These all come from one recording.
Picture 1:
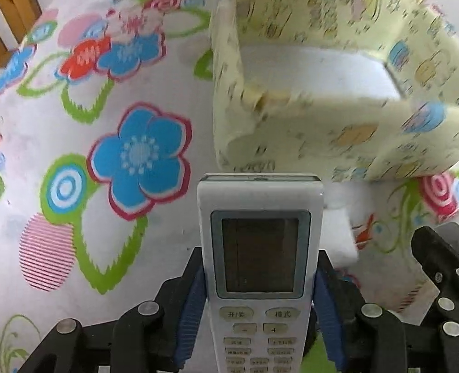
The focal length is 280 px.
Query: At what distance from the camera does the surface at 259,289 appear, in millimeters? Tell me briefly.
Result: Around 103 millimetres.
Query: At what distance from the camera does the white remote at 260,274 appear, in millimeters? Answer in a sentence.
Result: That's 101 millimetres.
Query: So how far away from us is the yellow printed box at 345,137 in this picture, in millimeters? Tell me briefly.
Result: Looks like 129 millimetres.
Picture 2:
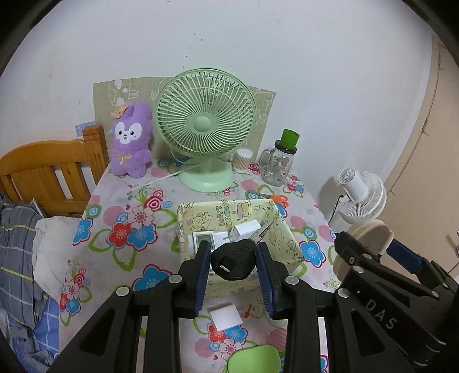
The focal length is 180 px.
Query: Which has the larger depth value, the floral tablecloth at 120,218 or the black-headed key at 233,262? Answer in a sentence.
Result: That's the floral tablecloth.
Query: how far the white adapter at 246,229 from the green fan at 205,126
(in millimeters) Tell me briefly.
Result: About 222 millimetres apart.
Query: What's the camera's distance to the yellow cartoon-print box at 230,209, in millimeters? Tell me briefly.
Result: Maybe 350 millimetres.
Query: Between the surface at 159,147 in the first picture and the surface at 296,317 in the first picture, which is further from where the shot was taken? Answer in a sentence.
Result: The surface at 159,147 in the first picture sits farther back.
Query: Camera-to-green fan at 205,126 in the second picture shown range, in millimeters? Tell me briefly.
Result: 321 millimetres or so.
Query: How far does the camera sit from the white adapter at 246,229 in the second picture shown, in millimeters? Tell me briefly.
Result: 353 millimetres from the camera.
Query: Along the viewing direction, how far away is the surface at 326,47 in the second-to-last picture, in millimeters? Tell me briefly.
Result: 241 millimetres or so.
